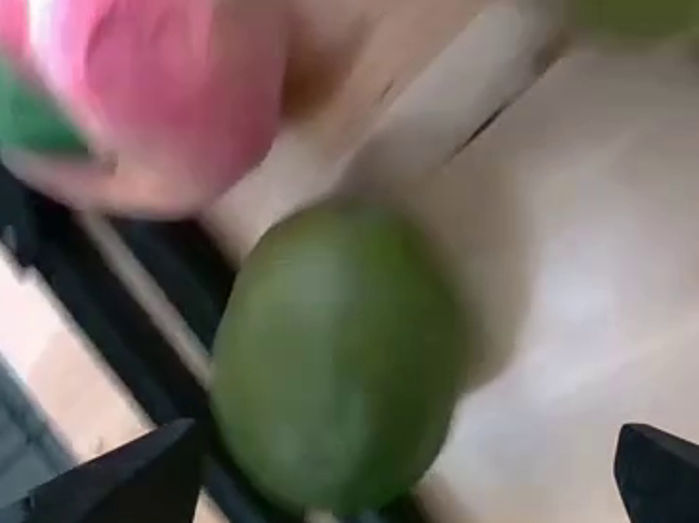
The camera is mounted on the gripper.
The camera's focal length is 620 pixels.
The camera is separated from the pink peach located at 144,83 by 12.0 cm.
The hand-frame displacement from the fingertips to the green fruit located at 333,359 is 1.8 cm to the left, 0.1 cm up and 4.3 cm forward.
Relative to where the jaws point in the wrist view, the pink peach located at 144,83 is 6.2 cm up.
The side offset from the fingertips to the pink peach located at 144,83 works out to 5.4 cm to the left.
